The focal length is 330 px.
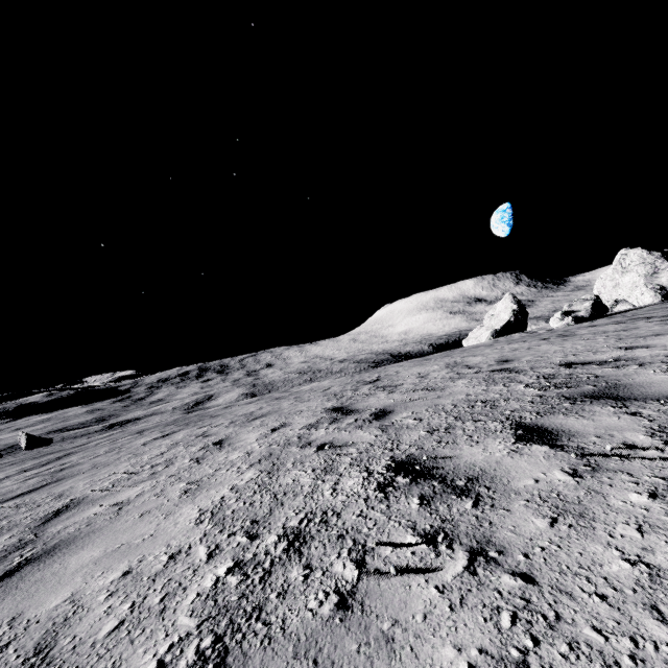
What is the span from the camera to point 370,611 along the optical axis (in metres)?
1.30

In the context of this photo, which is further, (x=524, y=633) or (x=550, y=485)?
(x=550, y=485)

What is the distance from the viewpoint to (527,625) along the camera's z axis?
1083mm

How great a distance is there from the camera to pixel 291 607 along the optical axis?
1426 mm

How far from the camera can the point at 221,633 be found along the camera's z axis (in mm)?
1386

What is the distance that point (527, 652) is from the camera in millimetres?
1001

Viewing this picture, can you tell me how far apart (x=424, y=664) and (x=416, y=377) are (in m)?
7.71

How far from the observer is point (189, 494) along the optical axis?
3.21 m

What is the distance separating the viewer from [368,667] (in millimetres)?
1083

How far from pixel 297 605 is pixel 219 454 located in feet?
11.8

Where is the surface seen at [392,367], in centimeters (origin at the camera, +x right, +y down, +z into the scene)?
(252, 145, 1428)

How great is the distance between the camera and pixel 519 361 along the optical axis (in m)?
6.70

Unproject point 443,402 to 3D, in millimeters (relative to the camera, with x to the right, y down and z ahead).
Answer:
(1480, 927, 4531)

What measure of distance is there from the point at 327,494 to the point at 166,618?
116 centimetres

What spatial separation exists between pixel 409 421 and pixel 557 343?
6.38 meters

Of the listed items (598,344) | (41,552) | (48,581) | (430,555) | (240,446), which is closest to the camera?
(430,555)

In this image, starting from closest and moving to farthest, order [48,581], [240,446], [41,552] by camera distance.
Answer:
[48,581]
[41,552]
[240,446]

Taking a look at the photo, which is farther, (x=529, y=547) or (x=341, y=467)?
(x=341, y=467)

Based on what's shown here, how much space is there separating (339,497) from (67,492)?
4.69 meters

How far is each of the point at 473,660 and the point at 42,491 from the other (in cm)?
669

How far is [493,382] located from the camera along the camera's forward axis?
513cm

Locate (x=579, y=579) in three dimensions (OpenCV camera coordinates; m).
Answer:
(0.88, 0.88, 1.20)

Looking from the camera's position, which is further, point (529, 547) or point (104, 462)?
point (104, 462)
